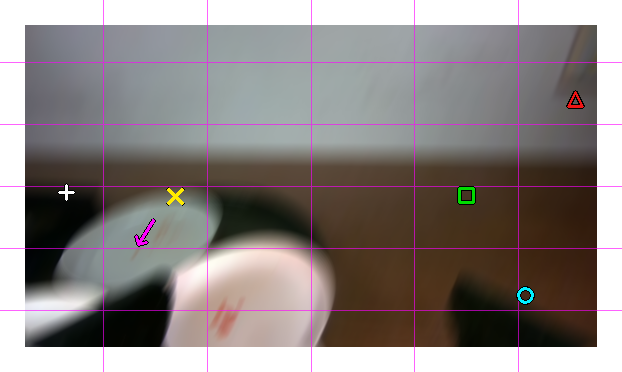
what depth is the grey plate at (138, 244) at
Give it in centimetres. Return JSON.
{"estimate_cm": 39.6}

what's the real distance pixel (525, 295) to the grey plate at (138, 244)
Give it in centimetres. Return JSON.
{"estimate_cm": 46.8}

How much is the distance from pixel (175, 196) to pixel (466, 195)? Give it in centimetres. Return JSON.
{"estimate_cm": 47.3}

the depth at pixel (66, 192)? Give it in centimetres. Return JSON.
{"estimate_cm": 46.5}

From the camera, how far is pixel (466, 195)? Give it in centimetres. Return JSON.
{"estimate_cm": 46.5}

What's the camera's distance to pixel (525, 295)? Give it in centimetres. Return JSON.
{"estimate_cm": 29.1}

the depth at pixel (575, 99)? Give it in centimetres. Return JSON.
{"estimate_cm": 51.7}

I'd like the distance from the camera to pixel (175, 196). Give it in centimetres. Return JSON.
{"estimate_cm": 47.3}

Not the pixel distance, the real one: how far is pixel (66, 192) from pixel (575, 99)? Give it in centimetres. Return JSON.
{"estimate_cm": 88.9}

